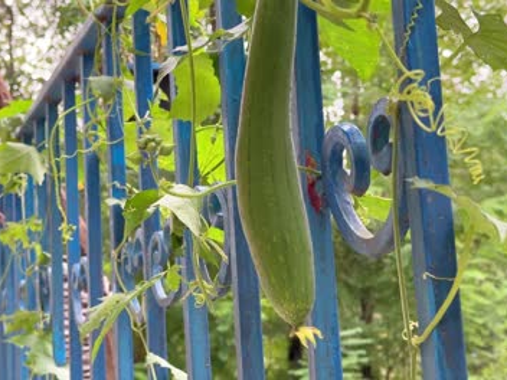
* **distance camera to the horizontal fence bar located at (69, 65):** 216.1 cm.
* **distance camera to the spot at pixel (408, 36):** 111.9 cm.
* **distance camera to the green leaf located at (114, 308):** 146.7 cm.
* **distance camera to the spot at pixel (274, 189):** 99.9 cm.
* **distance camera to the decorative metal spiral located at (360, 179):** 114.2 cm.
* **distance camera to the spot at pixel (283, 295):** 99.5 cm.
